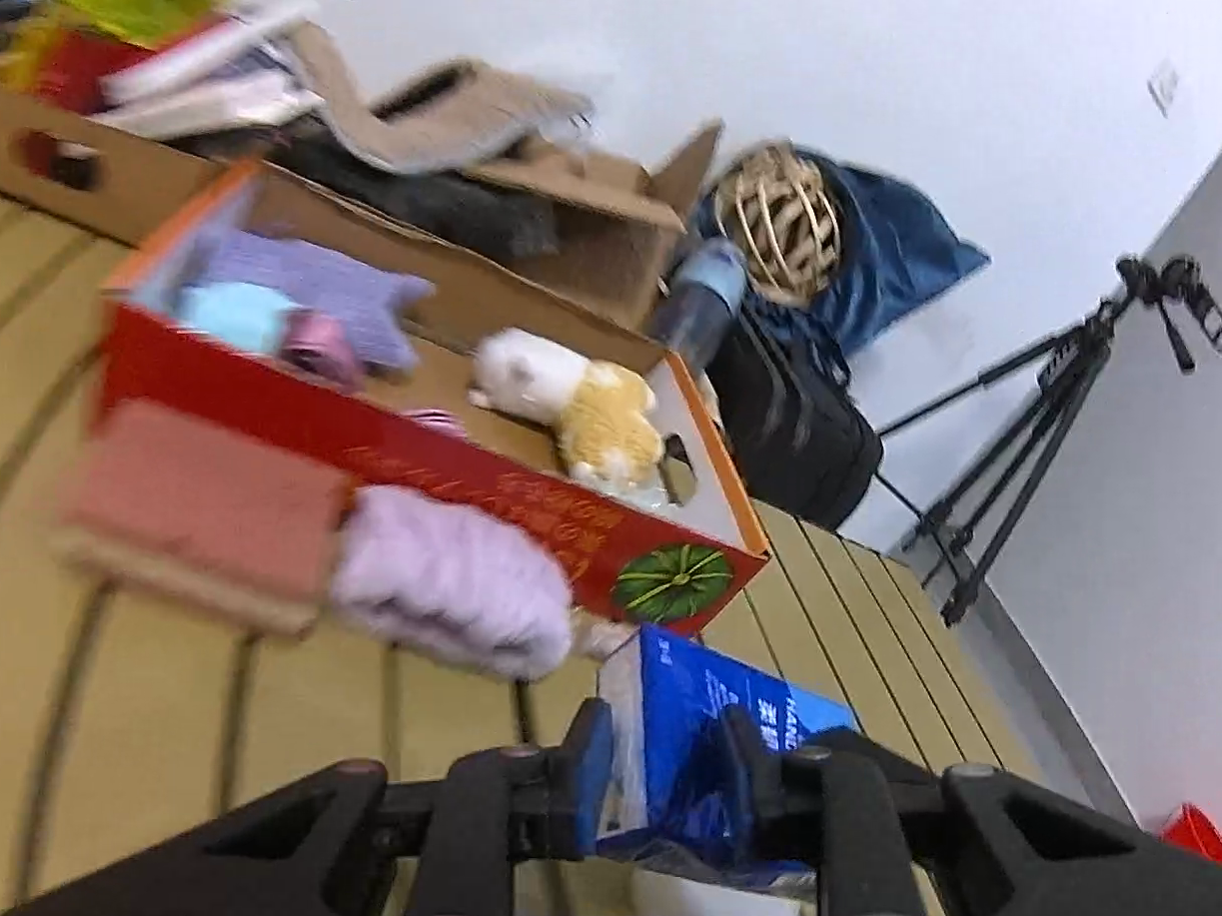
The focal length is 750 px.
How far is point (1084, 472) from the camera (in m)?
2.208
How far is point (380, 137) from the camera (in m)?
0.475
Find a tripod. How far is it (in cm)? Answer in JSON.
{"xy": [1080, 350], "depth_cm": 98.2}
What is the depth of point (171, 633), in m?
0.219
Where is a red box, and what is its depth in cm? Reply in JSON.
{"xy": [630, 561], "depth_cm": 35.6}
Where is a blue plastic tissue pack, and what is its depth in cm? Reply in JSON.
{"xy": [669, 814], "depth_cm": 13.7}
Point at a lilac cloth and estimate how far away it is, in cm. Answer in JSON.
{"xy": [431, 575], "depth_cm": 26.9}
